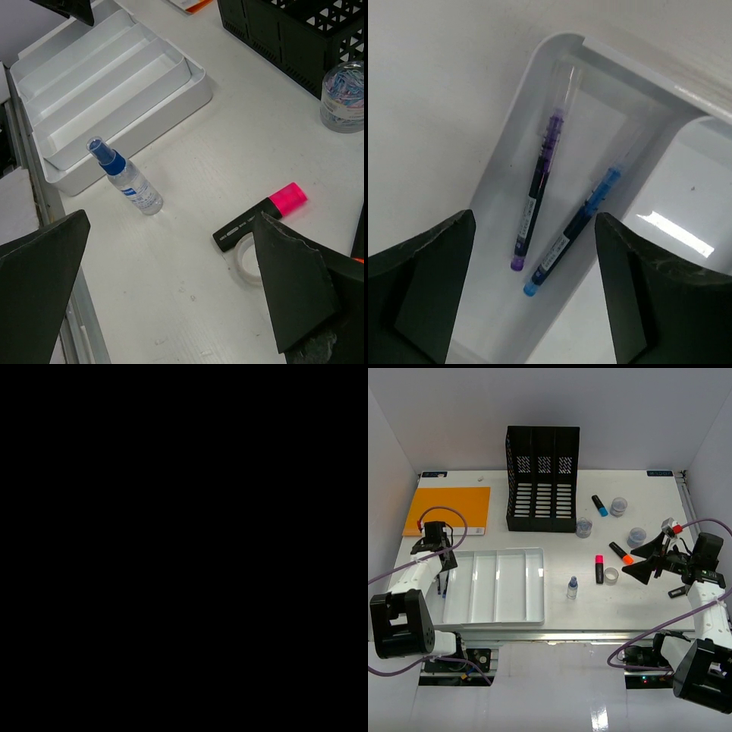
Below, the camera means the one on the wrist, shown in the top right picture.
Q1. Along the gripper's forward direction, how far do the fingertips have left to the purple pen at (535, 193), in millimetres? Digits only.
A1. 35

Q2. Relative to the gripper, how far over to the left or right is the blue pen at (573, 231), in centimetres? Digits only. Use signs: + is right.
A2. 2.4

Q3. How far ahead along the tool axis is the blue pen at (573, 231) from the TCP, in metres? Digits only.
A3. 0.018

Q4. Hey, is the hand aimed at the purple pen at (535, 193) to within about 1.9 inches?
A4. Yes

